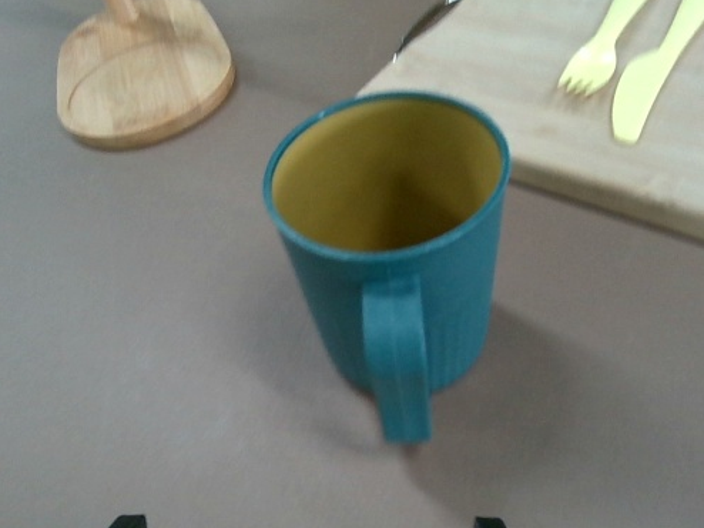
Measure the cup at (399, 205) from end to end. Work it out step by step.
Real size: about 11.6 cm
Edge pixels: (355, 99), (467, 368)
Size in the image = sqrt((467 - 355)^2 + (368 - 99)^2) = 291 px
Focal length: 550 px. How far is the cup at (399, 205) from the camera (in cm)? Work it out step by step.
Distance from the camera = focal length * real size / size in the image = 550 * 11.6 / 291 = 21.9 cm
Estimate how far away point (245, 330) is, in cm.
27.7
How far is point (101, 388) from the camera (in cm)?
27.2
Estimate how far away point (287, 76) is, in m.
0.405
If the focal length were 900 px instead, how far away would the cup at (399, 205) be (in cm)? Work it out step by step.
Distance from the camera = focal length * real size / size in the image = 900 * 11.6 / 291 = 35.9 cm
